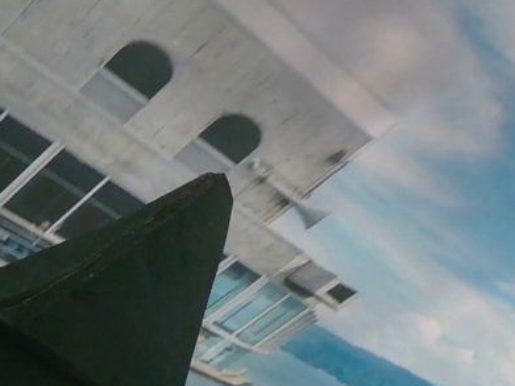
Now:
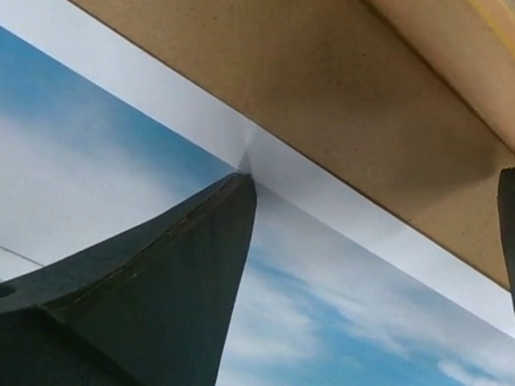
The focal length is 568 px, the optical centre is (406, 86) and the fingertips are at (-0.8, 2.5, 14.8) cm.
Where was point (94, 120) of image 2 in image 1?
out of view
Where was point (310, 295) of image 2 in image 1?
[512, 81]
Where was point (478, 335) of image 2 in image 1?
out of view
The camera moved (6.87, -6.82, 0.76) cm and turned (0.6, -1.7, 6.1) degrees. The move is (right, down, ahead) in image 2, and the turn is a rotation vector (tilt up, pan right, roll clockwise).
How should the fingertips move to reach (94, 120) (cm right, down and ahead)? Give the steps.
Match in image 1: out of view, so can't triangulate
Depth by eye ~ 13.8 cm
Right of the camera = (x - centre x) * depth / focal length = (94 - 406) * 13.8 / 568 = -7.6 cm
Down from the camera = (y - centre y) * depth / focal length = (120 - 86) * 13.8 / 568 = 0.8 cm
Offset = (right, down, depth) - fingertips = (-7.6, 0.8, 13.8) - (-0.8, 2.5, 14.8) = (-6.8, -1.7, -1.0) cm
Would the fingertips close on that exact spot? no
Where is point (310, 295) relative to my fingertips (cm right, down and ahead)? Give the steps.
Match in image 1: (512, 81)
Lens distortion: small
Corrected for the turn = (512, 81) rotated by (-0.6, 1.7, -6.1) degrees = (529, 75)
Parallax in y = 75 - 295 = -220 px
Pixels from centre = 75 - 86 = -11 px
Depth = (focal length * move down - pixels from centre * move ahead) / parallax = (568 * (-6.82) - (-11) * 0.76) / (-220) = (-3873.76 - (-8.36)) / (-220) = -3865.4 / (-220) = 17.6 cm
Right of the camera = (x - centre x) * depth / focal length = (310 - 406) * 17.6 / 568 = -3.0 cm
Down from the camera = (y - centre y) * depth / focal length = (295 - 86) * 17.6 / 568 = 6.5 cm
Offset = (right, down, depth) - fingertips = (-3.0, 6.5, 17.6) - (-0.8, 2.5, 14.8) = (-2.2, 4.0, 2.8) cm
Would the fingertips close on that exact spot? no
